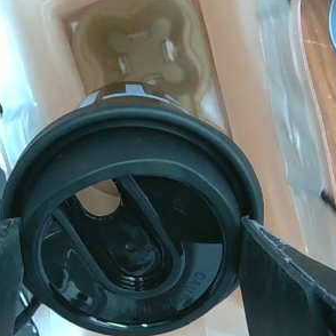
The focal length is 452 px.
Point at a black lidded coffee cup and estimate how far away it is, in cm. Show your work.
Pixel: (132, 219)
Endpoints: (69, 320), (192, 115)
Apparent size = √((192 − 69)² + (320 − 115)²) = 239 px
Physical size ≈ 7.7 cm
Distance = focal length × physical size / apparent size = 452 × 7.7 / 239 = 14.6 cm
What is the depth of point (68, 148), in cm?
14.0
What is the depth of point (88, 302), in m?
0.15
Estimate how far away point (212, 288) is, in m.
0.14
